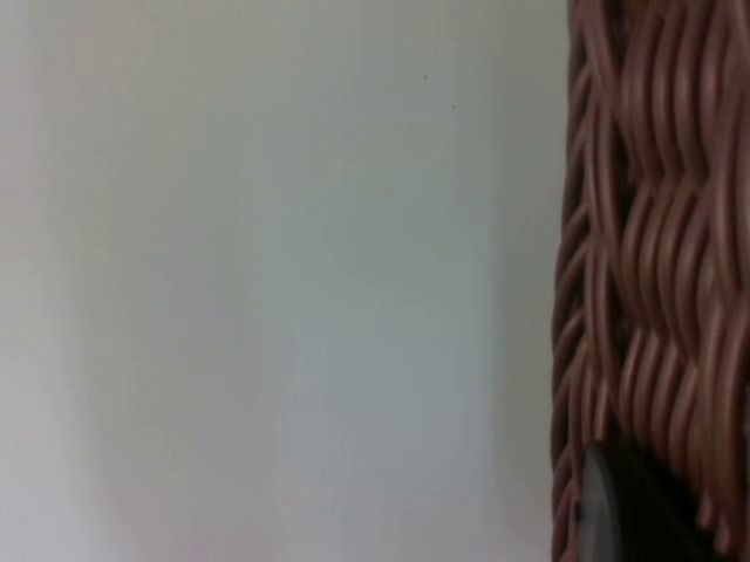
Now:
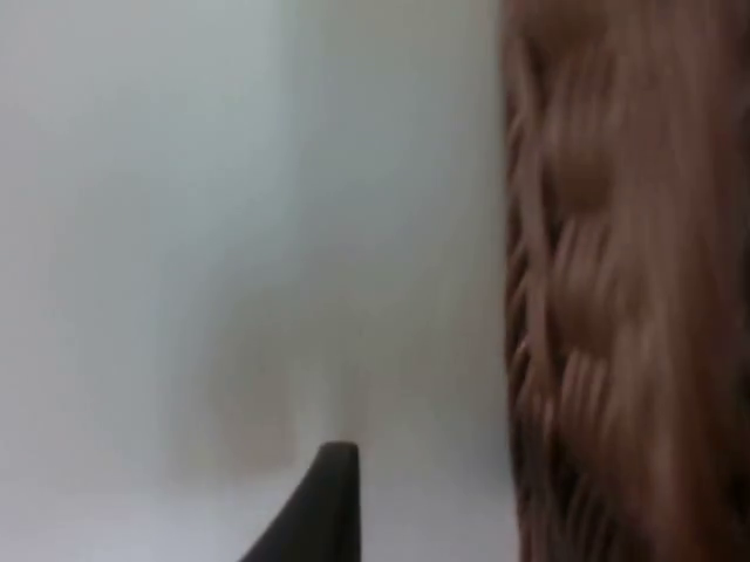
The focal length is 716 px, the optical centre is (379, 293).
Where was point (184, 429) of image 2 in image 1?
out of view
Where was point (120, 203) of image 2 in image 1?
out of view
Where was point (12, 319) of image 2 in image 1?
out of view
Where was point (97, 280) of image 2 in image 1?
out of view
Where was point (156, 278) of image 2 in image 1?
out of view
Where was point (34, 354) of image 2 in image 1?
out of view
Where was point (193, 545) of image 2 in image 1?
out of view
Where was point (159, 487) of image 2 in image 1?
out of view
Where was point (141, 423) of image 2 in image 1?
out of view
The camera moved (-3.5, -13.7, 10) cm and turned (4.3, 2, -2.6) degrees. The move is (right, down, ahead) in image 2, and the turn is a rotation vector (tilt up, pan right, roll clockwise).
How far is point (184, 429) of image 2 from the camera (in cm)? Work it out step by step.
In image 1: out of view, so can't triangulate
Estimated depth ≈ 12.7 cm
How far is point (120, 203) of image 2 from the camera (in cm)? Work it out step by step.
In image 1: out of view, so can't triangulate
Estimated depth ≈ 11.8 cm
